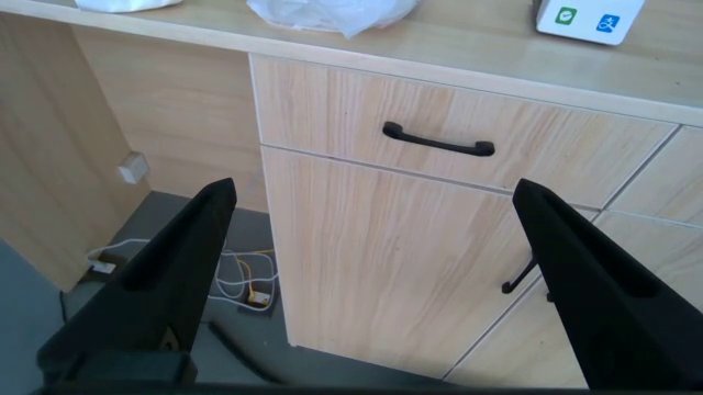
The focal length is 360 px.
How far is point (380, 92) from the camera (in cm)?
37.4
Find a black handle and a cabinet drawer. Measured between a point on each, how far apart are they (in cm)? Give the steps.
Black handle: pixel (484, 148), depth ≈ 38.5 cm
Cabinet drawer: pixel (575, 148), depth ≈ 37.7 cm
Gap in the image plane ≈ 9.1 cm
Depth gap = 38.5 - 37.7 = 0.8 cm
Straight-line distance = √(gap in the image plane² + depth gap²) = √(9.1² + 0.8²) = 9.1 cm
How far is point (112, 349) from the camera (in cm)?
6.6
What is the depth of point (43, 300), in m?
1.112
